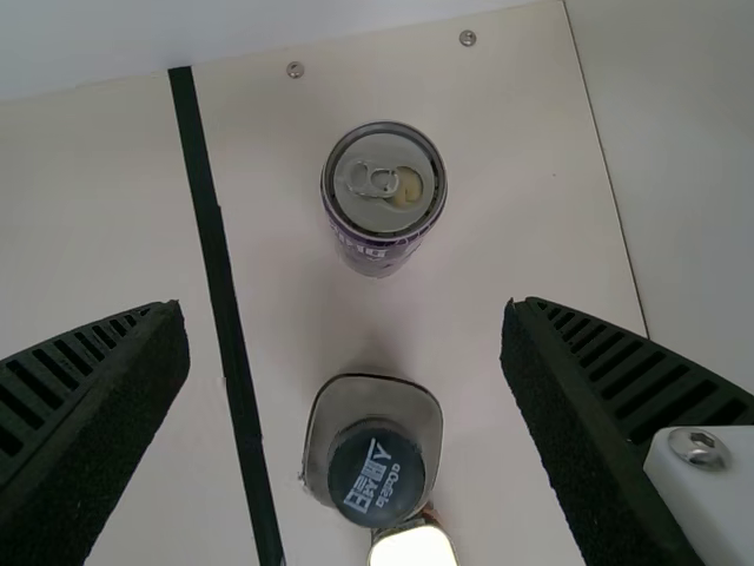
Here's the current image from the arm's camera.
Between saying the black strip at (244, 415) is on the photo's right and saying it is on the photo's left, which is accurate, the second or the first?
the second
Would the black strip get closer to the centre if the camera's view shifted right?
no
